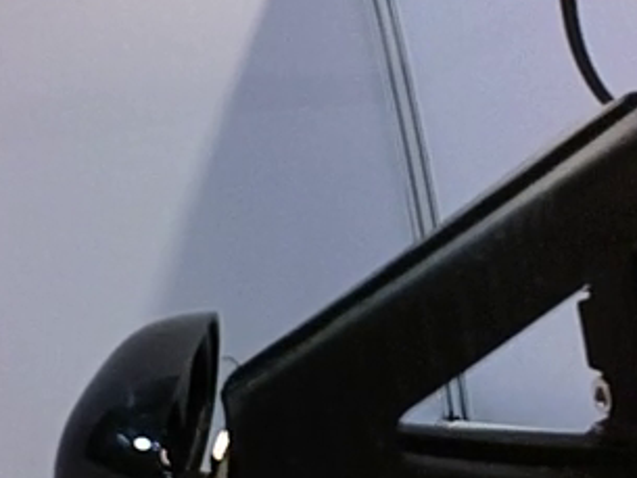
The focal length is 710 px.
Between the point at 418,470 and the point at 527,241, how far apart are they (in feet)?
0.077

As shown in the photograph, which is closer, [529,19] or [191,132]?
[191,132]

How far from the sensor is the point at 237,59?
815 millimetres

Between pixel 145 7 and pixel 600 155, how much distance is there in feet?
2.409

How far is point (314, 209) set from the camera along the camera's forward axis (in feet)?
2.909

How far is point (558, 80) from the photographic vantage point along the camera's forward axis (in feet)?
2.859

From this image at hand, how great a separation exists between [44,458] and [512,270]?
62.9 centimetres

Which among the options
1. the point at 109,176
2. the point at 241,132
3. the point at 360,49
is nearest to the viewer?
the point at 109,176

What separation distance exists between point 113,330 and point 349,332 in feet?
2.100

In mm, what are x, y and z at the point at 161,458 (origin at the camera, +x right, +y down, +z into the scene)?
(-19, 26, 81)

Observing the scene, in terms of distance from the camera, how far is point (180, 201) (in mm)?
741

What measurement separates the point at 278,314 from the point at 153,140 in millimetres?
251

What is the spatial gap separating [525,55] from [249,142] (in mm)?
385

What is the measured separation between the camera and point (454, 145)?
1001 mm

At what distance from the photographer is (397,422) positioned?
0.209ft

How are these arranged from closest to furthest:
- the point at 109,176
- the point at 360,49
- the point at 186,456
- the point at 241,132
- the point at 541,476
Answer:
the point at 541,476 → the point at 186,456 → the point at 109,176 → the point at 241,132 → the point at 360,49

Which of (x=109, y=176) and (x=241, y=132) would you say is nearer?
(x=109, y=176)

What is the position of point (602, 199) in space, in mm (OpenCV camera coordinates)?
(26, -4, 63)

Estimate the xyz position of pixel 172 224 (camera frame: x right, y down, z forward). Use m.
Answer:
(-0.152, -0.016, 0.730)

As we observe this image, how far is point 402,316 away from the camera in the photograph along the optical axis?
0.064 metres

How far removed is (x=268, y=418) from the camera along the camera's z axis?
0.065 metres

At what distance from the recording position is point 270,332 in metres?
0.817

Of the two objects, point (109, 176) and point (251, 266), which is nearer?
point (109, 176)
